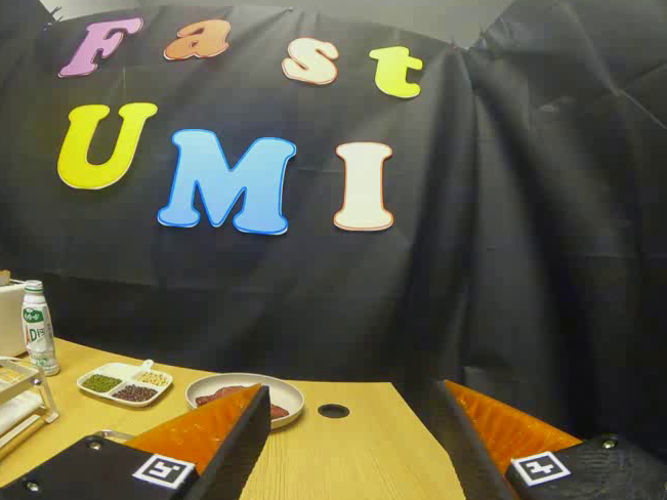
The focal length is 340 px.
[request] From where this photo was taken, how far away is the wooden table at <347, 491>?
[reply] 10.0 in
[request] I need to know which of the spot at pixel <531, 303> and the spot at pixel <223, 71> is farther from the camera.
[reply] the spot at pixel <223, 71>
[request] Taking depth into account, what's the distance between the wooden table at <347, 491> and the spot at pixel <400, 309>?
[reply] 23.1 in
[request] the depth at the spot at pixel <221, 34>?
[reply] 34.4 in
